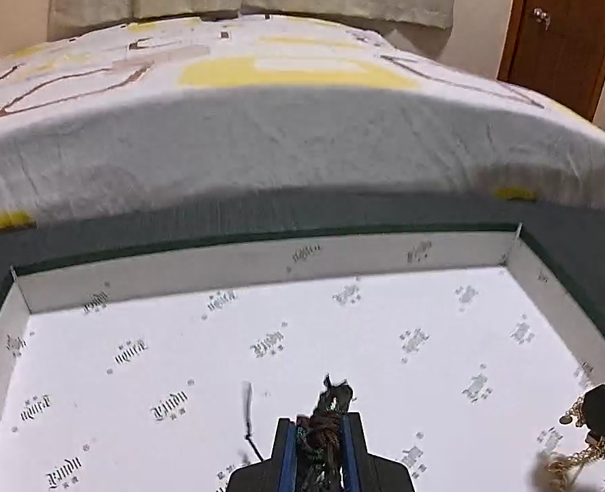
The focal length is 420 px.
Prompt: For this image, determine the depth of the surface at 294,416. (Unit: metres)
Response: 0.174m

Prompt: The surface at 529,87 from the surface at 140,40, distance in metres?
Response: 1.916m

Prompt: Pick the farther one: the surface at 39,373 or the surface at 529,87.
Response: the surface at 529,87

Prompt: What's the camera depth reading for the surface at 103,187 in metres?
Response: 0.371m

Prompt: Checking: how far is the surface at 12,137 from my camera right now in metres?
Response: 0.343m

Prompt: Is the surface at 140,40 more than 0.56m from where the picture was taken? Reply YES or NO.
Response: YES

